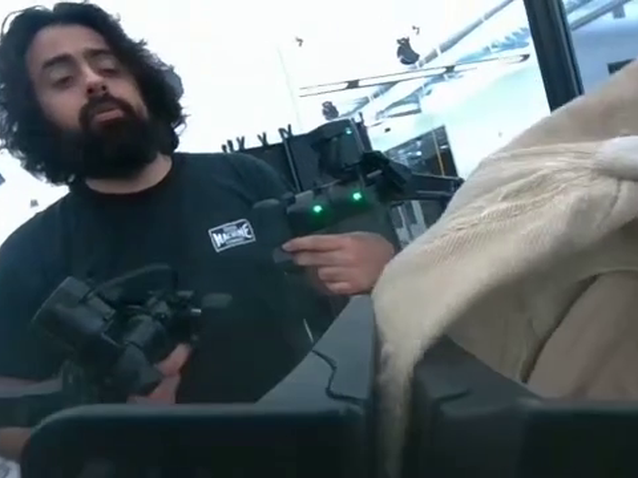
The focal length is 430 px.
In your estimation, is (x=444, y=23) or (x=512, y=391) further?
(x=444, y=23)

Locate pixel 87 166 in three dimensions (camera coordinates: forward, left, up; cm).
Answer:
(71.9, 38.1, 11.9)

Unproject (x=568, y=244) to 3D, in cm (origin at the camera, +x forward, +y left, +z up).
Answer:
(9.4, -5.6, -0.1)

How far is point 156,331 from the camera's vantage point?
51.7 centimetres

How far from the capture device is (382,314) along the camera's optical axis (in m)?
0.09

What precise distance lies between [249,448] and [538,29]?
657 mm

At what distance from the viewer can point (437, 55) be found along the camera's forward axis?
15.421ft

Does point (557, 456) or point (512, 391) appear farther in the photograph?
point (512, 391)

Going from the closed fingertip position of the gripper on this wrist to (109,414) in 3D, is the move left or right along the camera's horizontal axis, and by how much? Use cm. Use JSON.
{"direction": "left", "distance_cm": 3.2}

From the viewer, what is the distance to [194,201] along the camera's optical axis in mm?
745

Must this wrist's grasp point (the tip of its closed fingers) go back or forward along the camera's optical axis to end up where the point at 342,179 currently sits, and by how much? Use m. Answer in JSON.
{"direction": "forward", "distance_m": 0.432}

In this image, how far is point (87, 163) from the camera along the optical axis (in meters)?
0.72

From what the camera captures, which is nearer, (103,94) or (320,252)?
(320,252)

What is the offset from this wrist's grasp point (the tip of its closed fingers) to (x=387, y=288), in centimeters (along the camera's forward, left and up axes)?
(-0.9, -0.1, 0.8)

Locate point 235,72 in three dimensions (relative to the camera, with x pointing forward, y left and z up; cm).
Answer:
(371.9, 70.8, 143.3)

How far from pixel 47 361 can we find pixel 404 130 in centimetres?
470.8

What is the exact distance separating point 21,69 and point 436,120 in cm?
476.4

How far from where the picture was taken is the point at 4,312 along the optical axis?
2.070 ft

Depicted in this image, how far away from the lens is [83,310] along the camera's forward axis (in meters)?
0.49

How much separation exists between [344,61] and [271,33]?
761mm

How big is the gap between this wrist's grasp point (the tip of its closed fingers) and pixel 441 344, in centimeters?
3.3

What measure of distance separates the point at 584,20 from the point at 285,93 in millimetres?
3775

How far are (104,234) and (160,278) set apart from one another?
0.15 meters

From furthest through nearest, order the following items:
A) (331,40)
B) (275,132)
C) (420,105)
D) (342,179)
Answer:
(420,105) > (331,40) > (275,132) > (342,179)

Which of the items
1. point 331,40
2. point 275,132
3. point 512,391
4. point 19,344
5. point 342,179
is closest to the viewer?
point 512,391

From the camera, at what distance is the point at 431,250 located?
10.0 centimetres

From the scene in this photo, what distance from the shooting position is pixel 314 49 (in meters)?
4.03
